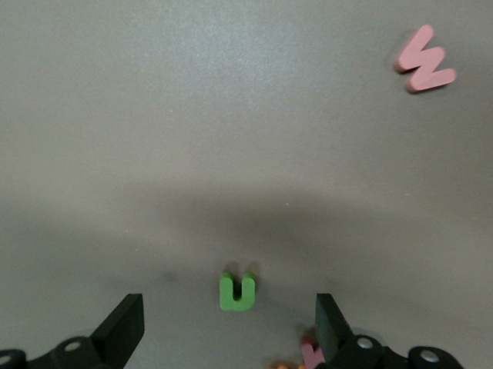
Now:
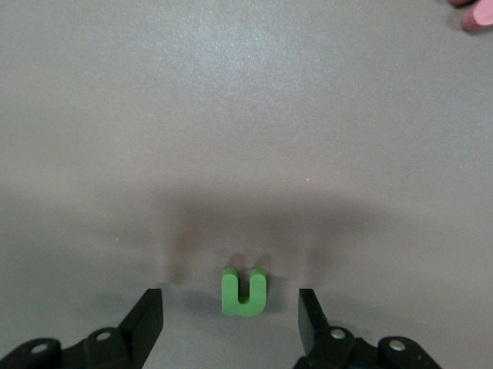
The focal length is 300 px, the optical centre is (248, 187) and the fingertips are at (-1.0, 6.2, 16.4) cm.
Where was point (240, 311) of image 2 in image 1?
[235, 306]
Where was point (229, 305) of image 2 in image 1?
[225, 300]
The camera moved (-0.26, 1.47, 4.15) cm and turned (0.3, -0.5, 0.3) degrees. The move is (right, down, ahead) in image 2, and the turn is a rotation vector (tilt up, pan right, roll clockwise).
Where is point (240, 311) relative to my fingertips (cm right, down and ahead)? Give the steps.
Same point in image 1: (235, 306)
Lens distortion: small
Corrected for the turn = (235, 306) rotated by (-0.3, 0.5, -0.3) degrees = (238, 308)
Shift in y = 308 − 311 = -3 px, too small to triangulate
Depth ≈ 15.6 cm
Right of the camera = (x − centre x) × depth / focal length = (240 − 248) × 15.6 / 300 = -0.4 cm
Down from the camera = (y − centre y) × depth / focal length = (311 − 187) × 15.6 / 300 = 6.4 cm
Offset = (right, down, depth) − fingertips = (-0.4, 6.4, 15.6) − (-1.0, 6.2, 16.4) = (0.6, 0.2, -0.8) cm
Between the fingers? yes
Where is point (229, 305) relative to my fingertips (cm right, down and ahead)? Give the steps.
Same point in image 1: (225, 300)
Lens distortion: small
Corrected for the turn = (225, 300) rotated by (-0.3, 0.5, -0.3) degrees = (228, 302)
Shift in y = 302 − 305 = -3 px, too small to triangulate
Depth ≈ 15.5 cm
Right of the camera = (x − centre x) × depth / focal length = (229 − 248) × 15.5 / 300 = -1.0 cm
Down from the camera = (y − centre y) × depth / focal length = (305 − 187) × 15.5 / 300 = 6.1 cm
Offset = (right, down, depth) − fingertips = (-1.0, 6.1, 15.5) − (-1.0, 6.2, 16.4) = (0.0, -0.1, -0.9) cm
Between the fingers? yes
